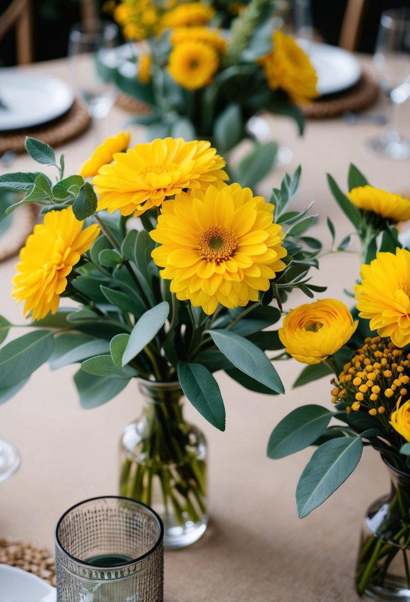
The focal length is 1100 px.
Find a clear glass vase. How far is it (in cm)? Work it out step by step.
Position in the image: (166, 464)
Edges: (150, 381), (182, 546)
Size in the image = sqrt((182 - 150)**2 + (546 - 381)**2) = 168 px
True size ~ 15.1 cm
Depth = focal length * true size / size in the image = 1100 * 15.1 / 168 = 98.9 cm
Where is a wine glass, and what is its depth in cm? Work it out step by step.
Position in the image: (93, 63)
Edges: (91, 20), (95, 123)
Size in the image = sqrt((95 - 91)**2 + (123 - 20)**2) = 103 px
True size ~ 14.5 cm
Depth = focal length * true size / size in the image = 1100 * 14.5 / 103 = 154.9 cm
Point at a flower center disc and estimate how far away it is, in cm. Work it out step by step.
Position in the image: (217, 244)
Edges: (199, 250), (236, 236)
Size in the image = sqrt((236 - 199)**2 + (250 - 236)**2) = 40 px
True size ~ 3.0 cm
Depth = focal length * true size / size in the image = 1100 * 3.0 / 40 = 82.5 cm
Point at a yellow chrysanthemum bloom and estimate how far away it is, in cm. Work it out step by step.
Position in the image: (217, 245)
Edges: (150, 234), (285, 254)
Size in the image = sqrt((285 - 150)**2 + (254 - 234)**2) = 136 px
True size ~ 10.3 cm
Depth = focal length * true size / size in the image = 1100 * 10.3 / 136 = 83.3 cm
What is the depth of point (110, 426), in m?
1.128
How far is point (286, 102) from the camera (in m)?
1.474
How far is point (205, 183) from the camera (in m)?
0.853
